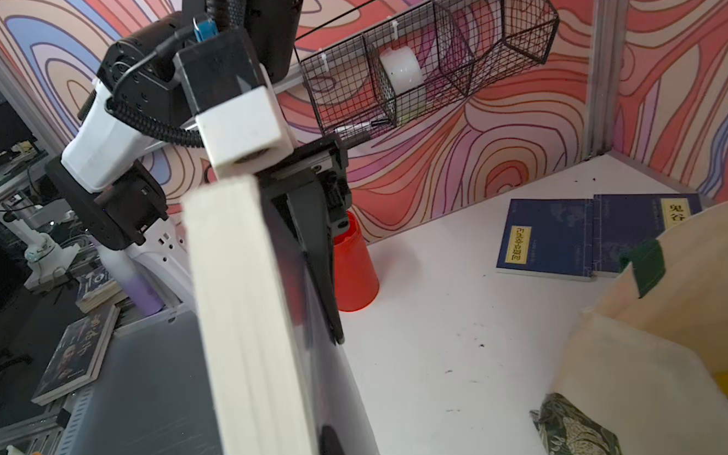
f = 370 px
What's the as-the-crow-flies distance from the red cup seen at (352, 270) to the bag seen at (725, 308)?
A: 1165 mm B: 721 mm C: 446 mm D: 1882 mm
C
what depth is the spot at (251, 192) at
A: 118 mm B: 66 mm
B
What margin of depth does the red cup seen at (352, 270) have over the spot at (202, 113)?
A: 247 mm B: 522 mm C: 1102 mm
B
